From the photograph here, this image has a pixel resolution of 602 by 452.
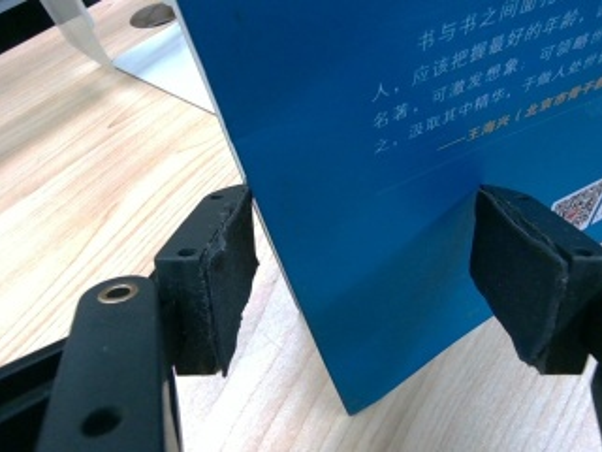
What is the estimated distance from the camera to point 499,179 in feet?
0.316

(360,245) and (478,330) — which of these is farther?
(478,330)

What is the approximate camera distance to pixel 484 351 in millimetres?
140

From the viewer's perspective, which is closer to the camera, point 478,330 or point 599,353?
point 599,353

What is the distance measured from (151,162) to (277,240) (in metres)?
0.184

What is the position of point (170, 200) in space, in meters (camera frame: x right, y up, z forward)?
(-0.067, 0.013, 0.218)

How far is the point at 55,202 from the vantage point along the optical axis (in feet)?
0.765

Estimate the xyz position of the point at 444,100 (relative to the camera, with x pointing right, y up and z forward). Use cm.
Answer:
(2.8, 2.5, 7.8)

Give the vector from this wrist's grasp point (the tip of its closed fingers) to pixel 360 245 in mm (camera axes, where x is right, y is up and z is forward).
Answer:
(-7, -2, -22)

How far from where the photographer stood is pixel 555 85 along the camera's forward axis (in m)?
0.098

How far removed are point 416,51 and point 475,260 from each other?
56 mm

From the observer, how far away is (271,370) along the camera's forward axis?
152 mm

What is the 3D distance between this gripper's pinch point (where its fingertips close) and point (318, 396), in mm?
68

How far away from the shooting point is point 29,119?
0.293 metres

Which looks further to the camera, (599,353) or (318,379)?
(318,379)

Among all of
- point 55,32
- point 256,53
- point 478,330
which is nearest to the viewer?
point 256,53

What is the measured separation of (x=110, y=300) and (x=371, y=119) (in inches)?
2.15

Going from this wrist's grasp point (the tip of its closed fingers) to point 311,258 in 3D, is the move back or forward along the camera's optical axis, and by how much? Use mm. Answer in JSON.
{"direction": "back", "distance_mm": 25}

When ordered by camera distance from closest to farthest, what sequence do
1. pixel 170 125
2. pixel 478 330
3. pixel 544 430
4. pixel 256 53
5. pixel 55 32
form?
pixel 256 53 → pixel 544 430 → pixel 478 330 → pixel 170 125 → pixel 55 32

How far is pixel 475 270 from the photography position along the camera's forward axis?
10.0cm

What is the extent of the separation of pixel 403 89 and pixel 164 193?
176 mm

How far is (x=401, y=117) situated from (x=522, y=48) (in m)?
0.038

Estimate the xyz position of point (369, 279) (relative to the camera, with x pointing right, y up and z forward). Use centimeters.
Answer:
(1.6, -1.3, 9.5)

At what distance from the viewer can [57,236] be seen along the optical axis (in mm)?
217

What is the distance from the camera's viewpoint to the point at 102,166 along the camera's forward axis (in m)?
0.246

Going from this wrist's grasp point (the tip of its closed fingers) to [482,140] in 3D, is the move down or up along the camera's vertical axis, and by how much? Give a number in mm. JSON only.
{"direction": "up", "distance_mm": 21}
